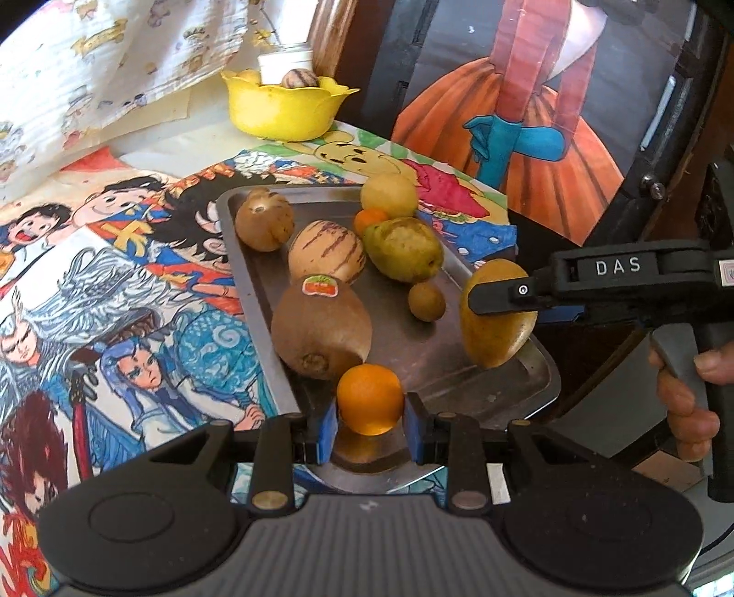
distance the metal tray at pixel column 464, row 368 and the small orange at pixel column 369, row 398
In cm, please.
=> Estimated: 11.0 centimetres.
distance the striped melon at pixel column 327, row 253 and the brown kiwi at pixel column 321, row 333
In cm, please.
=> Estimated: 7.1 centimetres.
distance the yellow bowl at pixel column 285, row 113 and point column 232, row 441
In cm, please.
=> Estimated: 45.4 centimetres.
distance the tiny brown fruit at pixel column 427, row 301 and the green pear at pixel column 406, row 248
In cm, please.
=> Estimated: 4.2 centimetres.
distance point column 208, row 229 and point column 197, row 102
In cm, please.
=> Estimated: 33.5 centimetres.
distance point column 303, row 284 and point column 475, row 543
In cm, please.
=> Estimated: 14.9 centimetres.
